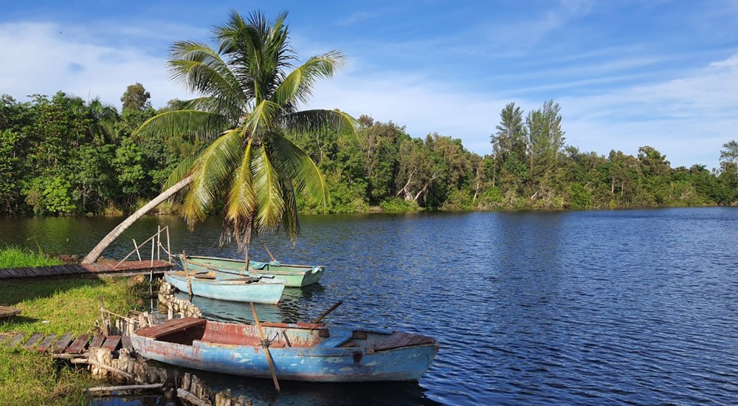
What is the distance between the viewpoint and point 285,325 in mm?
14516

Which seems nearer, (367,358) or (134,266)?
(367,358)

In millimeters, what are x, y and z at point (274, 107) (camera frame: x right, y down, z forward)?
(-3741, -3770, 19172)

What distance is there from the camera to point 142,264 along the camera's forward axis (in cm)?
2645

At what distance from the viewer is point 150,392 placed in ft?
39.8

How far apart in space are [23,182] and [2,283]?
46.1 meters

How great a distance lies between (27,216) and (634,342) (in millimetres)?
65631

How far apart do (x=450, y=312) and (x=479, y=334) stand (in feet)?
10.3

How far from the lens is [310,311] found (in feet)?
73.3

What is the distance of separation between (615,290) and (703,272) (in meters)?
9.93

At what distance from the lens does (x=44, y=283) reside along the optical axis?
800 inches

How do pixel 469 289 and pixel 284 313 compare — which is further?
pixel 469 289

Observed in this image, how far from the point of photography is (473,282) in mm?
29594

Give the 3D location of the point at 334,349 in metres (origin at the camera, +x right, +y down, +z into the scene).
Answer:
(-0.91, 3.90, 12.95)

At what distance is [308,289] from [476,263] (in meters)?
15.0

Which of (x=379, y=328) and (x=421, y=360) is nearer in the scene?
(x=421, y=360)

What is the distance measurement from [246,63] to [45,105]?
50649 mm

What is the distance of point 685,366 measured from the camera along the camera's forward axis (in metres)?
16.0

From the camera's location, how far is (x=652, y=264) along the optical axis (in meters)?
36.1

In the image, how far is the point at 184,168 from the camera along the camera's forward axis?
71.1 ft

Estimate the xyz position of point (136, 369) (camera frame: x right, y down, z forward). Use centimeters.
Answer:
(-586, 420, 1228)

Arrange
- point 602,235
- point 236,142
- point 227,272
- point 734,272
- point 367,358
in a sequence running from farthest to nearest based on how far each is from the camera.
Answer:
point 602,235 → point 734,272 → point 227,272 → point 236,142 → point 367,358

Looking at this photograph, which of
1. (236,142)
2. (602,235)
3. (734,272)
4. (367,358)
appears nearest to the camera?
(367,358)
